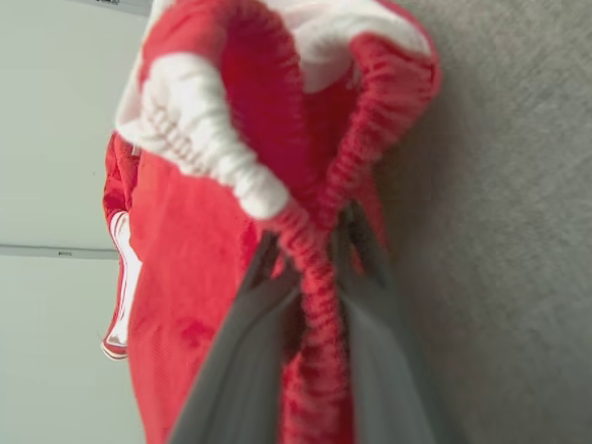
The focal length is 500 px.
Question: Estimate the distance between the camera and the point at (x=490, y=60). Report lengths in millimetres. Digits only.
Answer: 95

Question: Say how far the point at (x=18, y=150) is from the point at (x=577, y=62). Report lengths in millimetres. Digits only.
Answer: 1173

Question: How far away does the point at (x=66, y=120) sit from the point where this was shot? Report lengths in millimetres. Digits only.
Answer: 1000

Question: What's the depth to the point at (x=590, y=235)? Report lengths in millimetres. Digits only.
Answer: 82

Question: Does the gap between the lens and the point at (x=577, y=62) exceed 200 millimeters? Return a boolean.
Answer: False

